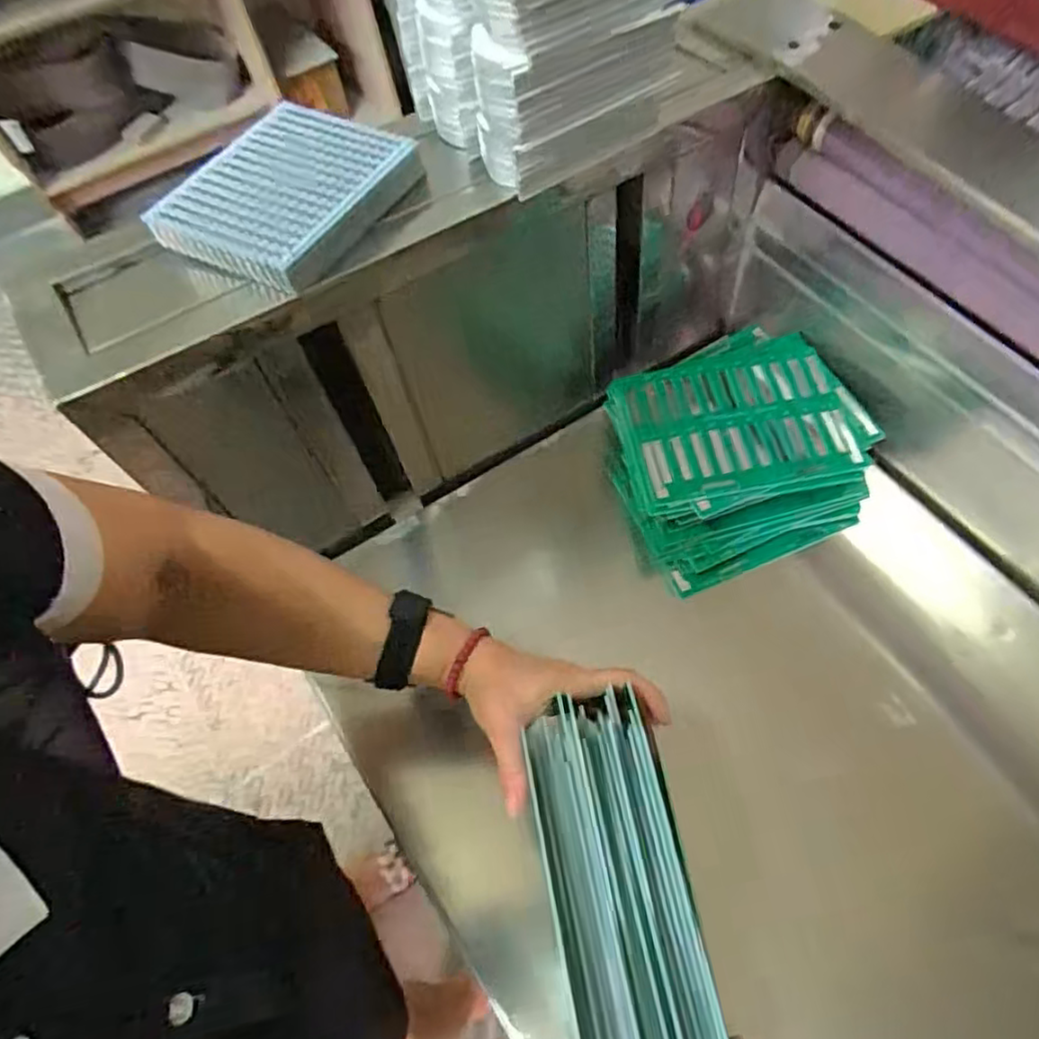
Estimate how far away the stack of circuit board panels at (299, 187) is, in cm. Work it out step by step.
Opposite edges: (143, 221), (423, 166)
Actual span: about 19.9 cm
Apparent span = sqrt((423 - 143)^2 + (221 - 166)^2) = 285 px
Focal length: about 680 px
Distance = focal length * actual span / apparent span = 680 * 19.9 / 285 = 47.5 cm
